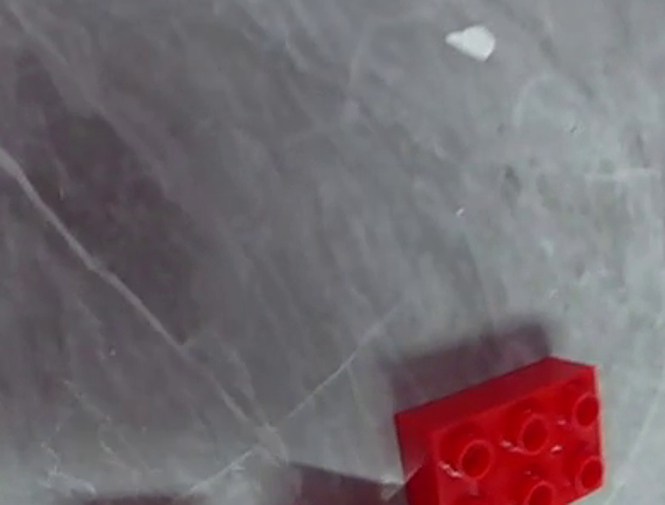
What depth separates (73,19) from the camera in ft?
0.453

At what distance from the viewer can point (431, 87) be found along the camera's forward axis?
16.7cm

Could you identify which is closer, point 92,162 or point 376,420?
point 92,162

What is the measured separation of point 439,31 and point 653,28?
82 millimetres

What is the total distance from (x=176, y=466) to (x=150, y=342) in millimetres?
28

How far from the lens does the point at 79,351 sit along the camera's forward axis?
13.9cm

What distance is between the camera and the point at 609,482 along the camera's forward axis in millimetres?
188

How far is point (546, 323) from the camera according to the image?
0.178 m

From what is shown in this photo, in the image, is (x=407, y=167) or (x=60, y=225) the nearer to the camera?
(x=60, y=225)

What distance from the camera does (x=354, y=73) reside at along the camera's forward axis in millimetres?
160

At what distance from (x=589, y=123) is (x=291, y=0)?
88 millimetres

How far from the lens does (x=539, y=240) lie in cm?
17.7

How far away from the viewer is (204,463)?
0.148 metres

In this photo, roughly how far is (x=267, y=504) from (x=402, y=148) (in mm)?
86

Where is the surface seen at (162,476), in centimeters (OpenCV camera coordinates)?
(-3.6, 4.8, 14.5)

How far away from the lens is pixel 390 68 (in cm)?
16.3

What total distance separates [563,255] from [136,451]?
11.7 cm

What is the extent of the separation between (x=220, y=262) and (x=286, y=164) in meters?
0.026

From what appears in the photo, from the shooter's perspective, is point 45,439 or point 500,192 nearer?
point 45,439

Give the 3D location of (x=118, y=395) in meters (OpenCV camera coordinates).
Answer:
(-0.044, 0.030, 0.141)

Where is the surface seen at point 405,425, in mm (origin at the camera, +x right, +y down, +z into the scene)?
(17, 39, 159)
